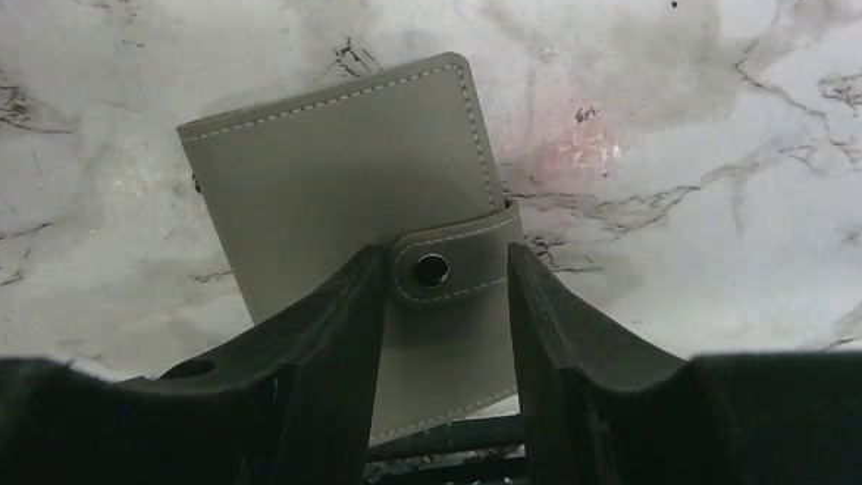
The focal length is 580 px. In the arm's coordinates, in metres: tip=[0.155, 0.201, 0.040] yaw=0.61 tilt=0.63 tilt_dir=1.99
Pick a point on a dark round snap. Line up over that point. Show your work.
Dark round snap: at (431, 272)
Going straight down, the gripper lands at: (444, 253)
Offset right in the picture ≈ -0.004 m
Offset up in the picture ≈ -0.006 m
Picture right, in the arm's axes = (cos(yaw), sin(yaw)) = (cos(0.61), sin(0.61)) = (0.820, 0.573)
Picture up, in the arm's axes = (-sin(yaw), cos(yaw)) = (-0.573, 0.820)
Move = offset right × picture right + offset up × picture up = -0.004 × (0.820, 0.573) + (-0.006) × (-0.573, 0.820) = (0.000, -0.007) m
Goal = tip + move = (0.155, 0.201) + (0.000, -0.007) = (0.155, 0.194) m
Length of the move = √(0.000² + (-0.007)²) = 0.007 m
Already lined up (within 0.02 m)? 0.007 < 0.02, so yes
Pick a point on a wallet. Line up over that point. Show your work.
Wallet: at (375, 159)
Going straight down, the gripper lands at: (444, 253)
Offset right in the picture ≈ -0.017 m
Offset up in the picture ≈ 0.025 m
Picture right, in the arm's axes = (cos(yaw), sin(yaw)) = (cos(0.61), sin(0.61)) = (0.820, 0.573)
Picture up, in the arm's axes = (-sin(yaw), cos(yaw)) = (-0.573, 0.820)
Move = offset right × picture right + offset up × picture up = -0.017 × (0.820, 0.573) + 0.025 × (-0.573, 0.820) = (-0.028, 0.011) m
Goal = tip + move = (0.155, 0.201) + (-0.028, 0.011) = (0.127, 0.212) m
Length of the move = √((-0.028)² + 0.011²) = 0.030 m
Already lined up (within 0.02 m)? 0.030 ≥ 0.02, so no
